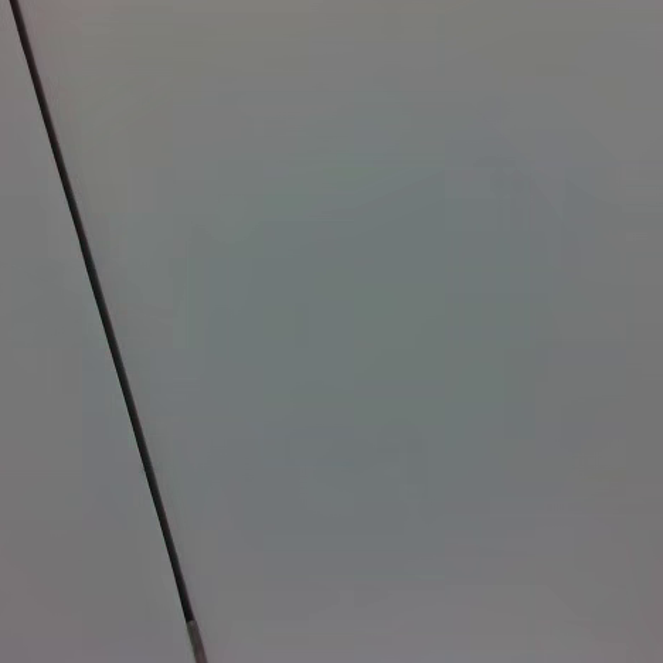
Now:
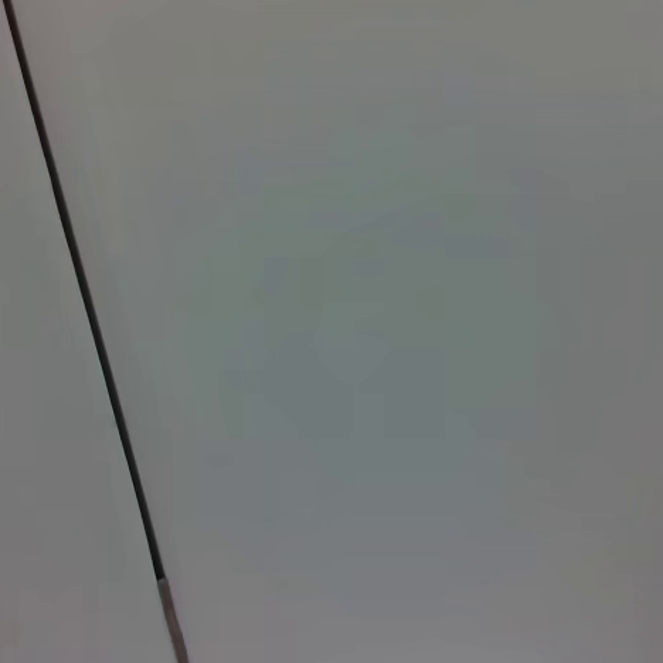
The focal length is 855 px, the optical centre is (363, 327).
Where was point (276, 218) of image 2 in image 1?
[292, 270]
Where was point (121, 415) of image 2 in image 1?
[148, 463]
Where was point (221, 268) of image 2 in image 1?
[241, 318]
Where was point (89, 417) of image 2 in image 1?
[119, 465]
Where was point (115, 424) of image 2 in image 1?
[143, 471]
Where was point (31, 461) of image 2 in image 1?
[64, 509]
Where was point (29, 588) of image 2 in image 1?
[63, 633]
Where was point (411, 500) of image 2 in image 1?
[429, 538]
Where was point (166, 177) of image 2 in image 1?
[187, 235]
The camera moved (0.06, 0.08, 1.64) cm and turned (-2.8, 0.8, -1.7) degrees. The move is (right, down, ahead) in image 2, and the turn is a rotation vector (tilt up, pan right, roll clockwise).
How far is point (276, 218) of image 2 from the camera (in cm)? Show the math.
Match in image 1: (292, 270)
Lens distortion: small
Without the rotation = (292, 270) rotated by (2.8, -0.8, 1.7) degrees = (282, 225)
Parallax in y = 225 - 218 = 7 px, too small to triangulate
Depth by eye ≈ 37.9 cm
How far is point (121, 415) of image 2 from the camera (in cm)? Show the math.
Match in image 1: (148, 463)
Lens distortion: small
Without the rotation = (148, 463) rotated by (2.8, -0.8, 1.7) degrees = (133, 414)
Parallax in x = 133 - 121 = 12 px
Pixels from centre = 133 - 363 = -230 px
Depth = (focal length × move right - pixels from centre × move ahead) / parallax = (855 × 0.06 - (-230) × 1.64) / 12 = (51.3 - (-377.2)) / 12 = 428.5 / 12 = 35.7 cm
